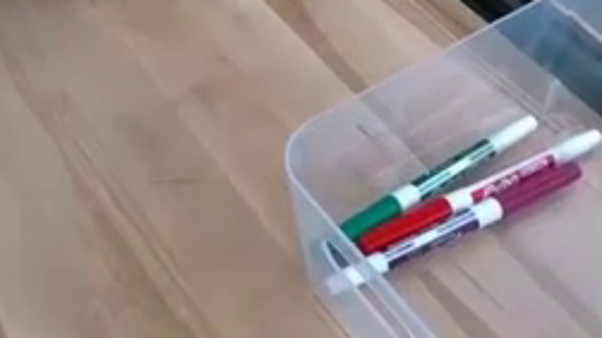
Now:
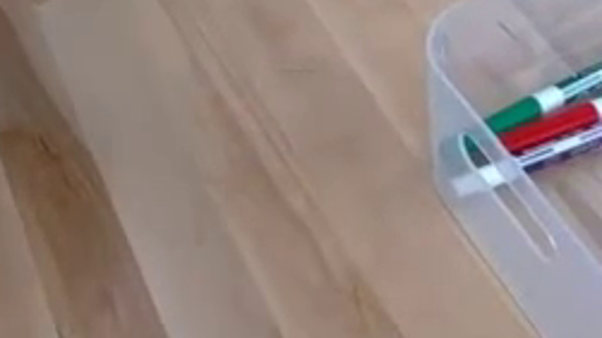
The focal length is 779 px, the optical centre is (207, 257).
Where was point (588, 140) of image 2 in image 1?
[445, 232]
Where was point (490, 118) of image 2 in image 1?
[353, 218]
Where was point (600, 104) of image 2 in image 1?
[452, 198]
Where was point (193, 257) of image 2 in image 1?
out of view
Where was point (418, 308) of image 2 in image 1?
out of view
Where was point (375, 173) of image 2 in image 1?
[254, 276]
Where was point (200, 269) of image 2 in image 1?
out of view
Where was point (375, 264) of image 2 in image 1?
out of view
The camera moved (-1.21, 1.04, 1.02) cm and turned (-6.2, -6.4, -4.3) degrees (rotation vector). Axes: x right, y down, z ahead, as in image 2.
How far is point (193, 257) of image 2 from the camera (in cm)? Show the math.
Match in image 1: out of view, so can't triangulate
Depth by eye ≈ 34.9 cm
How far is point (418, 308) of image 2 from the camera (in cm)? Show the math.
Match in image 1: out of view, so can't triangulate
Depth by eye ≈ 32.2 cm
